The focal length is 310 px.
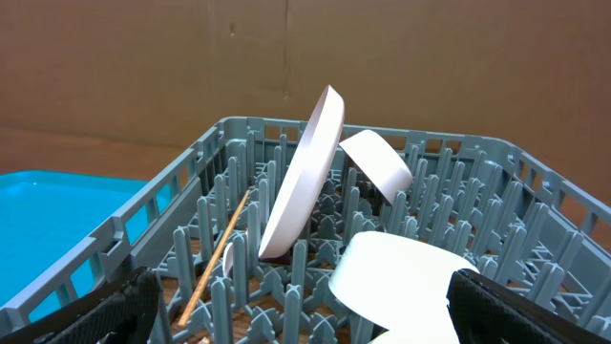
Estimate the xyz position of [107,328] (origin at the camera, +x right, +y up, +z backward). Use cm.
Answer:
(-4.6, -3.7, -7.2)

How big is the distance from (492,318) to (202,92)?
0.630 metres

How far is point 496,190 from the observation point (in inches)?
20.00

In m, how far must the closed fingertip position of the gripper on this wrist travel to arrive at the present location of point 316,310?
0.232

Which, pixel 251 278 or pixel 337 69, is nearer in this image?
pixel 251 278

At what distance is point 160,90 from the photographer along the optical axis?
635 mm

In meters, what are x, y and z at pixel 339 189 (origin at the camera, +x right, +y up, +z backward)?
(0.060, -0.031, -0.505)

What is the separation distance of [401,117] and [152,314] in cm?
55.5

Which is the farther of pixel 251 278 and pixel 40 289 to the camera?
pixel 251 278

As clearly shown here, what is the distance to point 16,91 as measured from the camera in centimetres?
69.8

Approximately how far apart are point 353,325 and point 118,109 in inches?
26.15

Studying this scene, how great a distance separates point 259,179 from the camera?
20.73 inches

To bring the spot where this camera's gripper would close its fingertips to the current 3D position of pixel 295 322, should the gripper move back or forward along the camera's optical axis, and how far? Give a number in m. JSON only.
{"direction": "forward", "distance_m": 0.125}

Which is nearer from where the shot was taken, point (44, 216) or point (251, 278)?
point (251, 278)

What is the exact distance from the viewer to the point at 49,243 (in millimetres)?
371

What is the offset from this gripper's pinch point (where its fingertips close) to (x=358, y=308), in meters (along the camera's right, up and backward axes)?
(0.038, -0.057, -0.113)

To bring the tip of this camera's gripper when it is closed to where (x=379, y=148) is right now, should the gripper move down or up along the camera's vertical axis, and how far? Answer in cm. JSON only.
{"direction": "up", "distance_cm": 6.4}

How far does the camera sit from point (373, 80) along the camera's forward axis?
1.834 ft

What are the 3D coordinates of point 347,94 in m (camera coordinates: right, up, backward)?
(0.084, 0.142, -0.576)

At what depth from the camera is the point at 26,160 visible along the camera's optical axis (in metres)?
0.577

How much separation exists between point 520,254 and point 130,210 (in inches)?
17.16

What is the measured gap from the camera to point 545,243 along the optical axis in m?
0.385

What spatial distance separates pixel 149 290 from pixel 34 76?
0.835m

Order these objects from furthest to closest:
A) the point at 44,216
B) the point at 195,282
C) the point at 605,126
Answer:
1. the point at 605,126
2. the point at 44,216
3. the point at 195,282

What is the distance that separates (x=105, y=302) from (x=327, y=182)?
0.449 m

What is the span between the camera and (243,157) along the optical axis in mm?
530

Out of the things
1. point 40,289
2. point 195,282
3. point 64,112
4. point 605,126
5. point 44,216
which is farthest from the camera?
point 64,112
